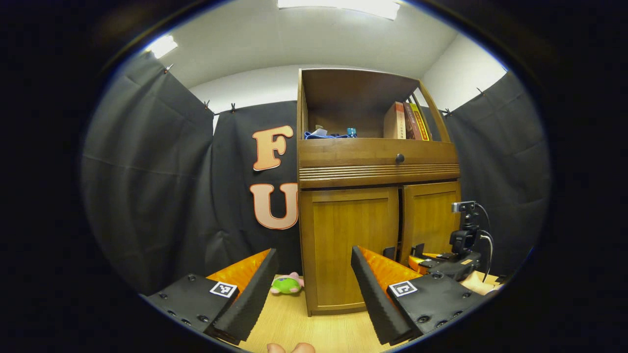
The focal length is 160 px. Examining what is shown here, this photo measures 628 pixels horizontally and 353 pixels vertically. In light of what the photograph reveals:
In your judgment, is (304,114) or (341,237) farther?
(304,114)

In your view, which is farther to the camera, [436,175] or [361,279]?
[436,175]

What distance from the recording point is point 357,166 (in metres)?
0.413

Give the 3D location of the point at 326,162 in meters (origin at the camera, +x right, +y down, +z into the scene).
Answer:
(0.036, -0.050, 0.420)

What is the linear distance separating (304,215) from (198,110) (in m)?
1.144

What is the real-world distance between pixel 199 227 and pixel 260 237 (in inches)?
15.65

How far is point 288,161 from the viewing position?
93.5 centimetres

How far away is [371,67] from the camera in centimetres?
169.9

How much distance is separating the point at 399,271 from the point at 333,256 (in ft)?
1.150

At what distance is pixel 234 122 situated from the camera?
1.067 meters

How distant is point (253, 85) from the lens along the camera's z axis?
4.852 feet

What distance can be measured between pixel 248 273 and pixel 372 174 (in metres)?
0.390

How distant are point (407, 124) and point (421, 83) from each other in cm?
32.1

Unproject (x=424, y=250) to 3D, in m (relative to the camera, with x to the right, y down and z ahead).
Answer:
(0.312, 0.229, 0.312)

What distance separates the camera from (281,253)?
0.885 m

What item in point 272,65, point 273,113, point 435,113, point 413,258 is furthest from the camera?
point 272,65

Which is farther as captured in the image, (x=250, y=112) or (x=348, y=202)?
(x=250, y=112)

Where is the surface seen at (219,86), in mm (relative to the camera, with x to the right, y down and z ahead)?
(-1305, -1470, 1528)

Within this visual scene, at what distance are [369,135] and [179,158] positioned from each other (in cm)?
110.0

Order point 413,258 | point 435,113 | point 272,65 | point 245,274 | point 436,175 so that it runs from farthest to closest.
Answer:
point 272,65 → point 435,113 → point 436,175 → point 413,258 → point 245,274

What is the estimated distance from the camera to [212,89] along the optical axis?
5.063 ft

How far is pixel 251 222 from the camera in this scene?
3.009ft

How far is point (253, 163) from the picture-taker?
0.957 metres
